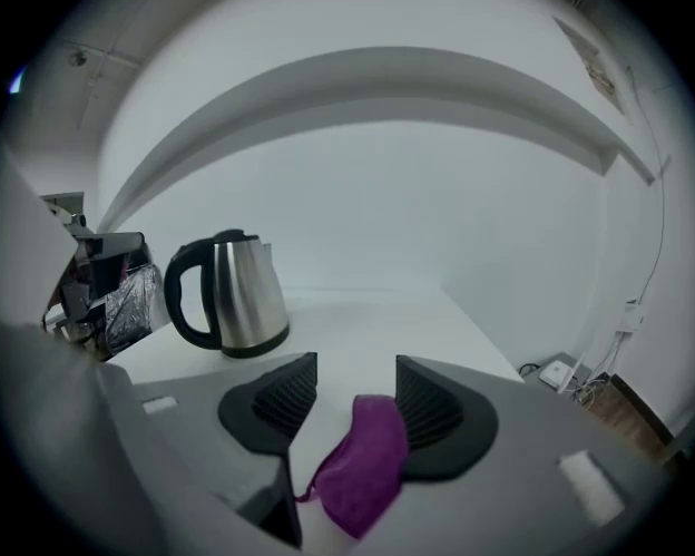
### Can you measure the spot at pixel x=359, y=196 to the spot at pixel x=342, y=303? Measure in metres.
Best guess: 0.321 metres.

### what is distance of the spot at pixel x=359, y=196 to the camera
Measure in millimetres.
The spot at pixel x=359, y=196 sits about 474 millimetres away.

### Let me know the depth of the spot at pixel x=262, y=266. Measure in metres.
It's 0.277 metres away.

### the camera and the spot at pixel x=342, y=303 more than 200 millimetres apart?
yes

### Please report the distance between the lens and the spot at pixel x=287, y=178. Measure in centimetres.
I'd say 49.4 centimetres.

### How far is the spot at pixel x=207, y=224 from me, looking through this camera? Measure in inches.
23.5 inches.

